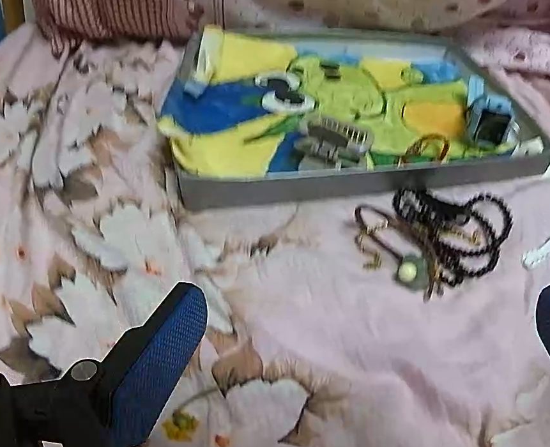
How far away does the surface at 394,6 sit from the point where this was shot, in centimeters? 40.5
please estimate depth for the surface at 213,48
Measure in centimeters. 40.2
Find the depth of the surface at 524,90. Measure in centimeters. 43.7
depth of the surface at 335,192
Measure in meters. 0.290
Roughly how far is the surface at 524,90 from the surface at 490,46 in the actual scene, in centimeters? 9.0
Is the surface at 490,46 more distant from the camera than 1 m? No.
